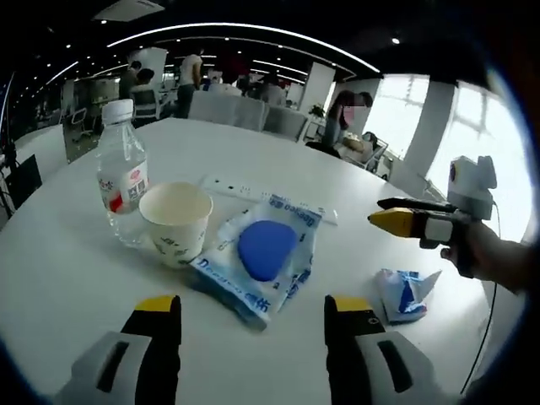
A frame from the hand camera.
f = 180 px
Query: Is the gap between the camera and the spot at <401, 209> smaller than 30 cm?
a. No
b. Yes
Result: b
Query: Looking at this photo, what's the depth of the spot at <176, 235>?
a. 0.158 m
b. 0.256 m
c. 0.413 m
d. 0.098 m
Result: a
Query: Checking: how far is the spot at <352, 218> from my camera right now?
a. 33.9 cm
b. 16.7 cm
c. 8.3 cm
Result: a
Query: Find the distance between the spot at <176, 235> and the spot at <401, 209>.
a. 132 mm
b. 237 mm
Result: b
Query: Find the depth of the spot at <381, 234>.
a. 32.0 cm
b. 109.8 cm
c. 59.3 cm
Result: a
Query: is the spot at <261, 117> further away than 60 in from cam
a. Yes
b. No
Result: b
